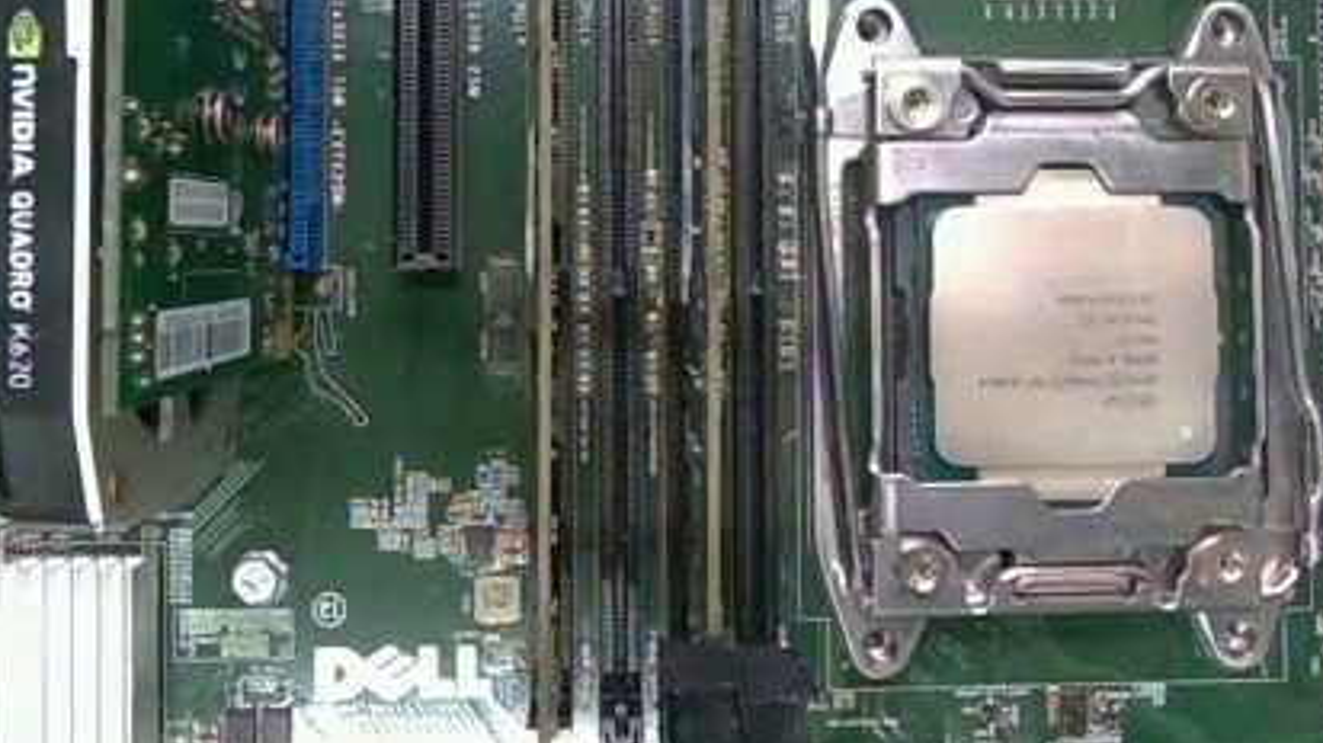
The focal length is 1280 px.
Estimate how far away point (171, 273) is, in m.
0.13
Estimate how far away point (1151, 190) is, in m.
0.19
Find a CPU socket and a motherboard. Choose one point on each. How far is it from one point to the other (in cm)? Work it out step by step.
CPU socket: at (1061, 405), depth ≈ 18.8 cm
Motherboard: at (478, 65), depth ≈ 19.3 cm
Gap in the image plane ≈ 10.1 cm
Depth gap = 19.3 − 18.8 = 0.5 cm
Total distance = √(gap in the image plane² + depth gap²) = √(10.1² + 0.5²) = 10.1 cm
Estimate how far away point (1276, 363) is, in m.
0.19
